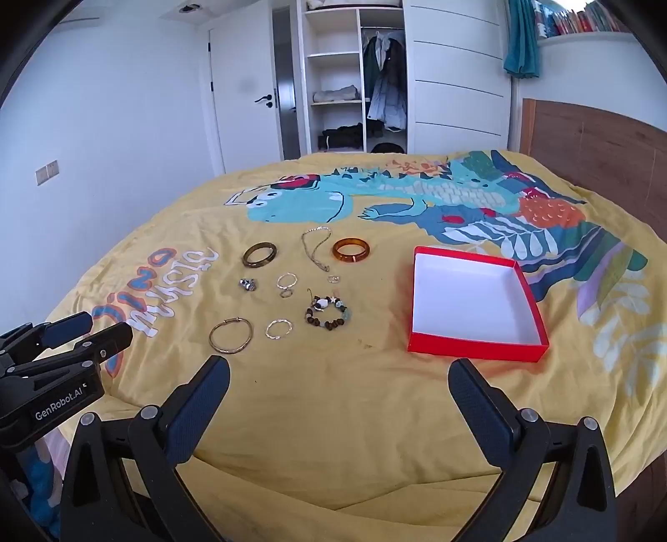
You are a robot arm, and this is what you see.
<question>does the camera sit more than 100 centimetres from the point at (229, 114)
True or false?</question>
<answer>True</answer>
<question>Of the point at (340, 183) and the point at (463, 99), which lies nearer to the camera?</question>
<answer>The point at (340, 183)</answer>
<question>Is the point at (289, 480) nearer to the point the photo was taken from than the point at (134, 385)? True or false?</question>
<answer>True</answer>
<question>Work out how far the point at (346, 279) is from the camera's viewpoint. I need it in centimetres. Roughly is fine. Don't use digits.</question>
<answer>Forty-five centimetres</answer>
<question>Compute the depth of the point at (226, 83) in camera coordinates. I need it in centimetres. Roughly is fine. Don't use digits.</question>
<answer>One hundred sixty centimetres</answer>
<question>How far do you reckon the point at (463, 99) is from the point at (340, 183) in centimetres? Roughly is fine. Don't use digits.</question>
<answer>One hundred twenty-one centimetres</answer>
